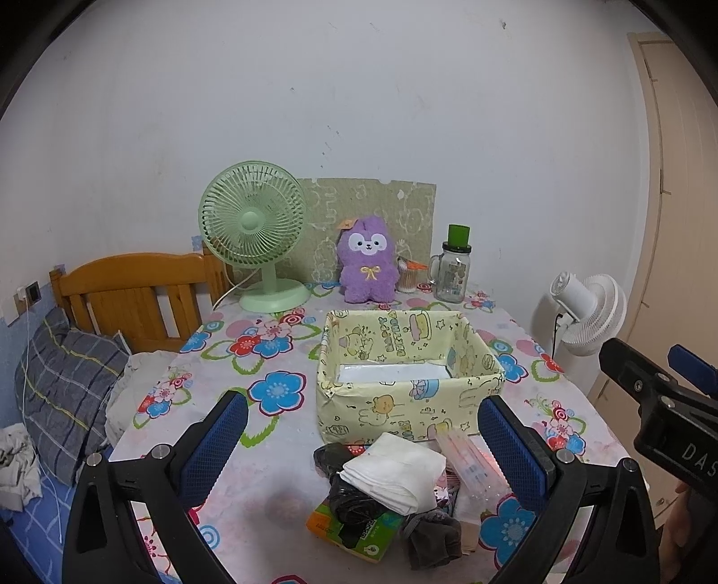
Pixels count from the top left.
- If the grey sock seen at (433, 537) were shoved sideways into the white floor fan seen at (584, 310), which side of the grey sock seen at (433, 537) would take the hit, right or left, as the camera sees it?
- right
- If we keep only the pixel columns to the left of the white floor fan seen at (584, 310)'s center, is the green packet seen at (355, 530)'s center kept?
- yes
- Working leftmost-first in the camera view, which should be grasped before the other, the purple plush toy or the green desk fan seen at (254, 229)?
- the green desk fan
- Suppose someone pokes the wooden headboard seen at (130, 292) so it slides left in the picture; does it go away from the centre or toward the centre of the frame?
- away from the centre
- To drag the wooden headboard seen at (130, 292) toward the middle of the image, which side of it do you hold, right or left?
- right
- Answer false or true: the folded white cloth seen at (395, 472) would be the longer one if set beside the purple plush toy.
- false
